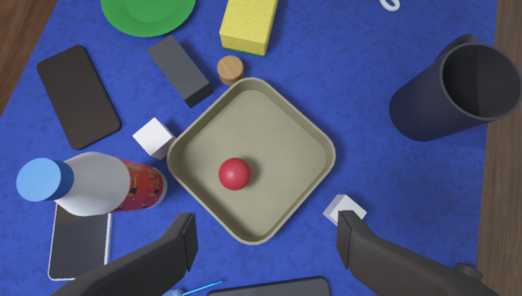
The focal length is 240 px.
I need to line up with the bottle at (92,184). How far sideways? Left 5.5 inches.
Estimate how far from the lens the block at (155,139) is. 12.4 inches.
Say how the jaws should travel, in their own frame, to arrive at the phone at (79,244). Left 9.4 inches / down 5.3 inches / forward 6.7 inches.
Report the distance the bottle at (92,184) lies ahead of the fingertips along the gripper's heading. 3.3 inches.
